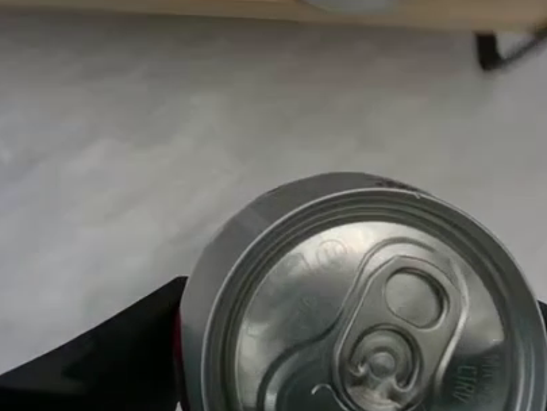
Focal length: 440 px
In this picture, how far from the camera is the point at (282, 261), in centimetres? About 7 centimetres
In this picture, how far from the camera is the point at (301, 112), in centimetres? About 20 centimetres
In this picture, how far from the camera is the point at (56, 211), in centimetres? About 17 centimetres
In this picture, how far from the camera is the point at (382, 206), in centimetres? About 7 centimetres
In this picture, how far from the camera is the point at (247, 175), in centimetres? About 19 centimetres
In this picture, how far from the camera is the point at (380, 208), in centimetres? About 7 centimetres
